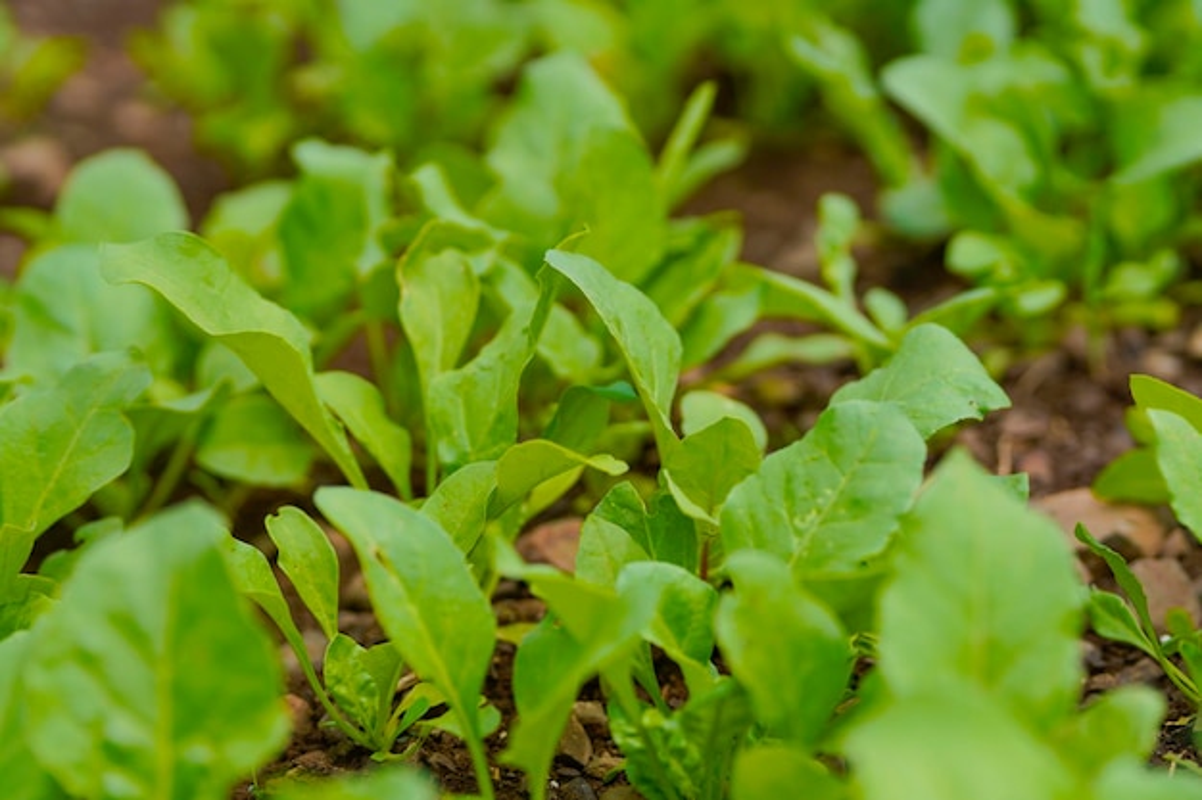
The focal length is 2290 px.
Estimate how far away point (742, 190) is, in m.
0.779
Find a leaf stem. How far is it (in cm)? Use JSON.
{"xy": [171, 472], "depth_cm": 59.6}
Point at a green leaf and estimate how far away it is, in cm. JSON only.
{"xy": [982, 599], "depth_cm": 41.4}
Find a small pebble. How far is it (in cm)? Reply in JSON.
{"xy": [1166, 589], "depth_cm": 55.4}
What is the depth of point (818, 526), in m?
0.468
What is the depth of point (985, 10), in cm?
71.9
